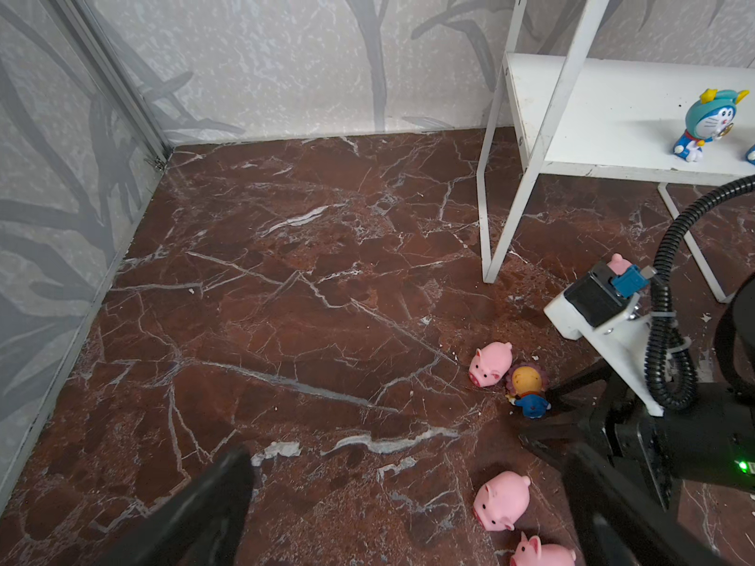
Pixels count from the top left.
end effector tip to the pig located at 502,498 distance (inches) = 8.1
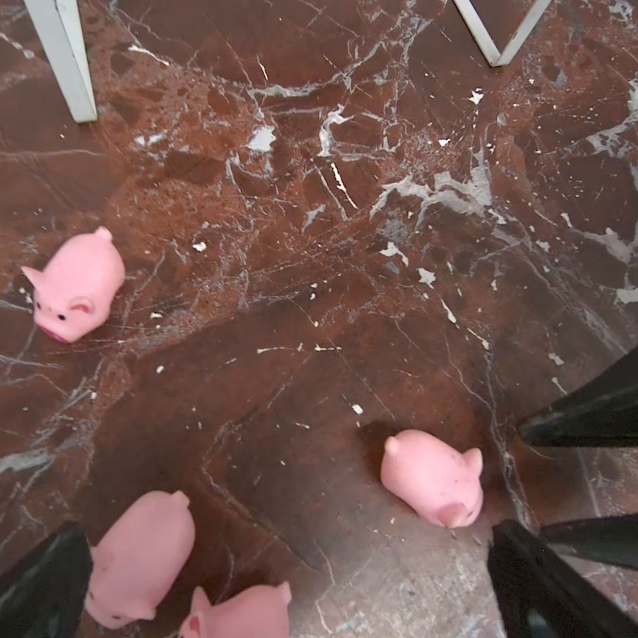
end effector tip to the toy pig located at 78,281 distance (inches) = 5.5
